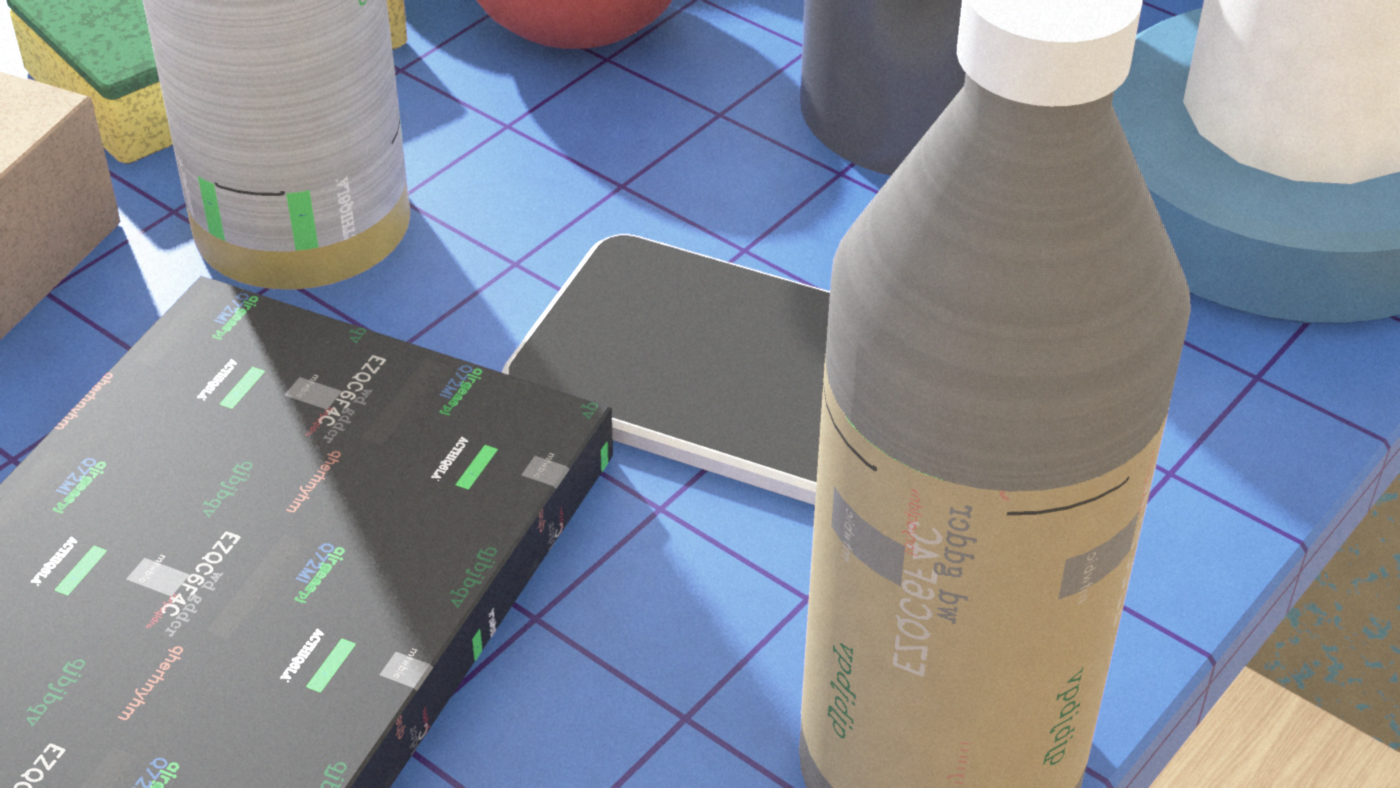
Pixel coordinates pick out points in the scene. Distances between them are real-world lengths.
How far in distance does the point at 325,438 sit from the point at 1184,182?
260 mm

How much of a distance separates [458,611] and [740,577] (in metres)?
0.078

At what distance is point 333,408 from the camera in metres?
0.557

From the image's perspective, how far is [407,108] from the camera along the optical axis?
0.689 metres

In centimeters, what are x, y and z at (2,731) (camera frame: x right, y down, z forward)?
(-16.2, 7.8, 47.9)

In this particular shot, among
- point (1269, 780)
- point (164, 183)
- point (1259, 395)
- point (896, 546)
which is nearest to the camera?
point (896, 546)

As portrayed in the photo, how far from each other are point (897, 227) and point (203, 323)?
270 mm

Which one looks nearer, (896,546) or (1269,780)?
(896,546)

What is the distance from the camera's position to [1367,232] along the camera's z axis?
1.937ft

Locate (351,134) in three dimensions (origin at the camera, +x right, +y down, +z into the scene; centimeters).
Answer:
(-10.0, -7.5, 59.4)

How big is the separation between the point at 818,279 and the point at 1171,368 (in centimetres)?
24.9

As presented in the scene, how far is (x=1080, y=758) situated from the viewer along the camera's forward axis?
1.534ft

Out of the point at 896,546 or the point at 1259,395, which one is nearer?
the point at 896,546

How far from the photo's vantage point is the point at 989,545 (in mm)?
397

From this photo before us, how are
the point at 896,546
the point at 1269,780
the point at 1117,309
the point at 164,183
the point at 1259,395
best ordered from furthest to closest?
the point at 1269,780
the point at 164,183
the point at 1259,395
the point at 896,546
the point at 1117,309

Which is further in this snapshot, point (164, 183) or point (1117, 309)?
point (164, 183)

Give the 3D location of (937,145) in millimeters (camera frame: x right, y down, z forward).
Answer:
(43, -45, 370)

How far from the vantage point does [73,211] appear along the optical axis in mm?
619

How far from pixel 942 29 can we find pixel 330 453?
226mm

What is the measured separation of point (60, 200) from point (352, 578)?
17.6 centimetres

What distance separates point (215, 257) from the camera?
0.624 m

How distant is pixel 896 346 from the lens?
377 millimetres

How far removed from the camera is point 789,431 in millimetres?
568
